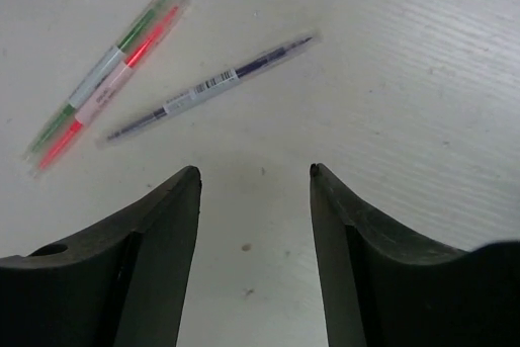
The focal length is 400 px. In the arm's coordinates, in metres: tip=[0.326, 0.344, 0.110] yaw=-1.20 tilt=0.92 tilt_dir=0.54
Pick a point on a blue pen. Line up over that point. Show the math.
Blue pen: at (209, 88)
Where the gripper would land: (291, 158)
Offset right in the image ≈ -0.045 m
Offset up in the image ≈ 0.040 m
Image right, in the arm's axes = (cos(yaw), sin(yaw)) = (cos(-1.20), sin(-1.20)) = (0.362, -0.932)
Image up, in the arm's axes = (-sin(yaw), cos(yaw)) = (0.932, 0.362)
Move = offset right × image right + offset up × image up = -0.045 × (0.362, -0.932) + 0.040 × (0.932, 0.362) = (0.021, 0.056) m
New position = tip + move = (0.326, 0.344) + (0.021, 0.056) = (0.347, 0.400) m
Distance to move = √(0.021² + 0.056²) = 0.060 m
Lined up to begin with (within 0.02 m)? 0.060 ≥ 0.02, so no
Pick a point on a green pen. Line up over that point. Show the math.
Green pen: at (156, 9)
Where the gripper would land: (291, 158)
Offset right in the image ≈ -0.078 m
Offset up in the image ≈ 0.088 m
Image right, in the arm's axes = (cos(yaw), sin(yaw)) = (cos(-1.20), sin(-1.20)) = (0.362, -0.932)
Image up, in the arm's axes = (-sin(yaw), cos(yaw)) = (0.932, 0.362)
Move = offset right × image right + offset up × image up = -0.078 × (0.362, -0.932) + 0.088 × (0.932, 0.362) = (0.054, 0.105) m
New position = tip + move = (0.326, 0.344) + (0.054, 0.105) = (0.380, 0.449) m
Distance to move = √(0.054² + 0.105²) = 0.118 m
Lined up to begin with (within 0.02 m)? 0.118 ≥ 0.02, so no
